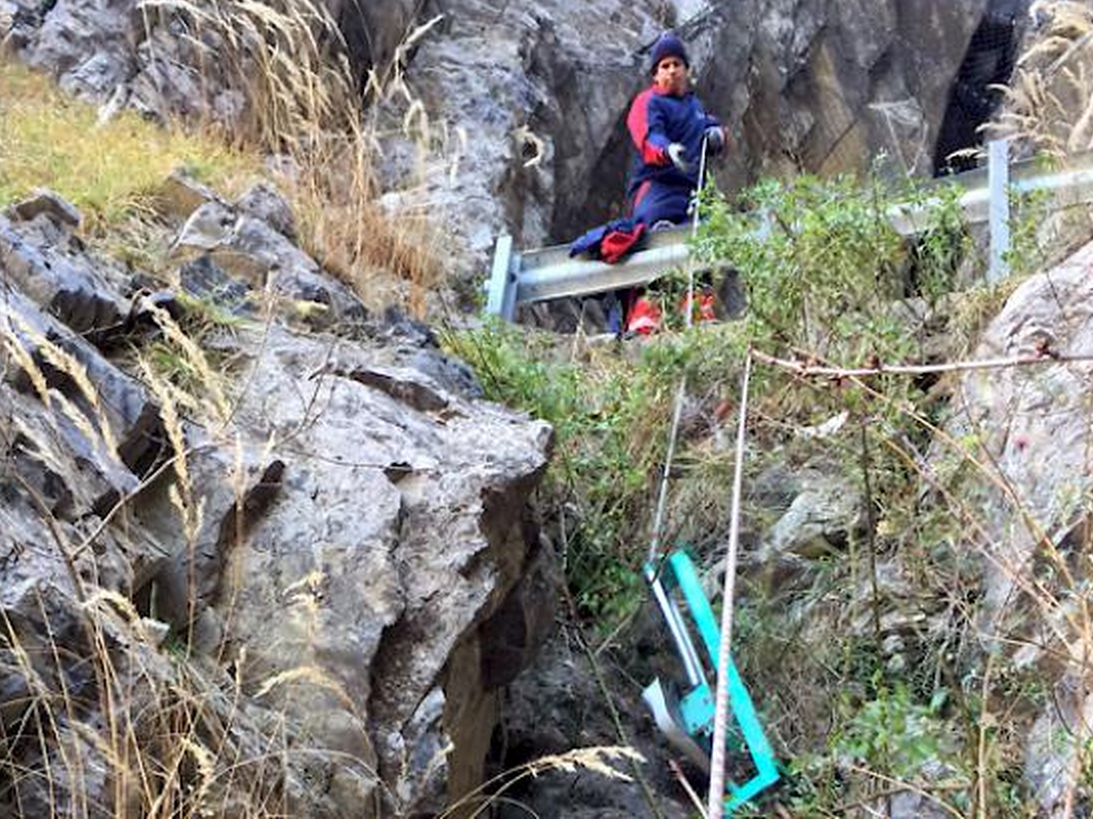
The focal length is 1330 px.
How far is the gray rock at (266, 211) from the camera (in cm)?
436.3
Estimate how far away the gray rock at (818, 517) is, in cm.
359.0
